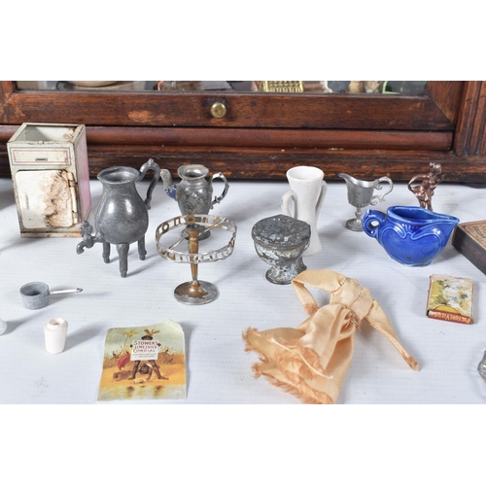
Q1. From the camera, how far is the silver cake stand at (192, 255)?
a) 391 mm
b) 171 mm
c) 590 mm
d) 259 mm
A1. c

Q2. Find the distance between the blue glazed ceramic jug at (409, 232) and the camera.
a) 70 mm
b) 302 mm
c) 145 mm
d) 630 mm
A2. d

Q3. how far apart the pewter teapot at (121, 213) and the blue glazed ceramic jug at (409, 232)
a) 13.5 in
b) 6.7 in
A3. b

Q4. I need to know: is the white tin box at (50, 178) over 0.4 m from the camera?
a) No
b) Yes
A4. b

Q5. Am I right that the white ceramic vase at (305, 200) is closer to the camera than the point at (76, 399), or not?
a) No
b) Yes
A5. a

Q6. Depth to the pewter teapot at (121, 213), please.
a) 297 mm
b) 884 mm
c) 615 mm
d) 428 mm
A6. c

